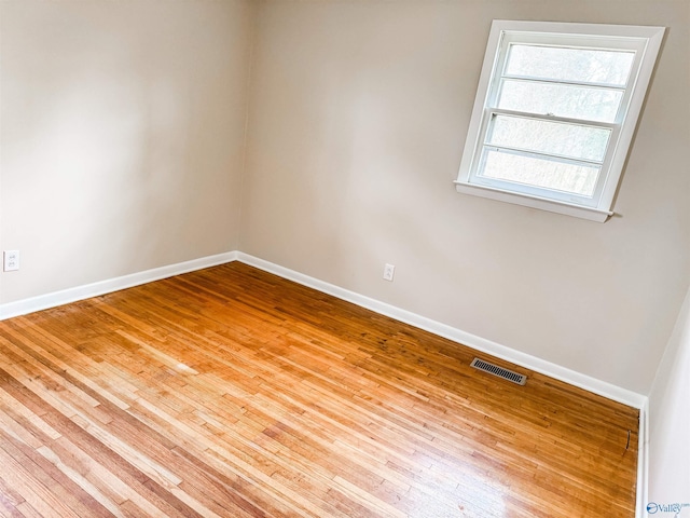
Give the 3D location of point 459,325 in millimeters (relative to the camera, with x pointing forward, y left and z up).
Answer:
(3234, -776, -448)

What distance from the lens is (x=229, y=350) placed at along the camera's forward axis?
271 cm

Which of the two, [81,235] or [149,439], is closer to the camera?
[149,439]

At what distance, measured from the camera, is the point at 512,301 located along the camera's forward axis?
9.93 feet

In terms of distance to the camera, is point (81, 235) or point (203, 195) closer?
point (81, 235)

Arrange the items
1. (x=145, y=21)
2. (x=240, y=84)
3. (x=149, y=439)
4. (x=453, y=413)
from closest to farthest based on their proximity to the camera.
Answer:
1. (x=149, y=439)
2. (x=453, y=413)
3. (x=145, y=21)
4. (x=240, y=84)

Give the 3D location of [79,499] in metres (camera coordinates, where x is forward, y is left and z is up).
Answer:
(1.61, 0.89, -0.81)

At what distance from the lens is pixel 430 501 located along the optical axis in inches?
72.1

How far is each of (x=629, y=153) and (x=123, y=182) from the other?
9.90 ft

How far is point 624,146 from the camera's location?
2.55 m

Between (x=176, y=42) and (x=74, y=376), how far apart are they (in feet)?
7.10

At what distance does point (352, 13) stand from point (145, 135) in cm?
161

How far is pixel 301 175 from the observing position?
12.1 feet

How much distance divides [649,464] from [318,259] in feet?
7.99

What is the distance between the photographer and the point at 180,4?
10.1 feet

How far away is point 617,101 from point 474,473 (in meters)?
2.07

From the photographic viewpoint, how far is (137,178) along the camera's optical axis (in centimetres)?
321

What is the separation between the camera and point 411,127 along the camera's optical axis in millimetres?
3158

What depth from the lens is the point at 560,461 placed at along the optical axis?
2170 millimetres

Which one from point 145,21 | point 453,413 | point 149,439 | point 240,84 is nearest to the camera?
point 149,439

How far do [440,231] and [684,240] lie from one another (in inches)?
52.3

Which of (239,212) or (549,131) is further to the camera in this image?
(239,212)

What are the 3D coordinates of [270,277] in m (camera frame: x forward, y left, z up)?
(3.91, 0.61, -0.15)
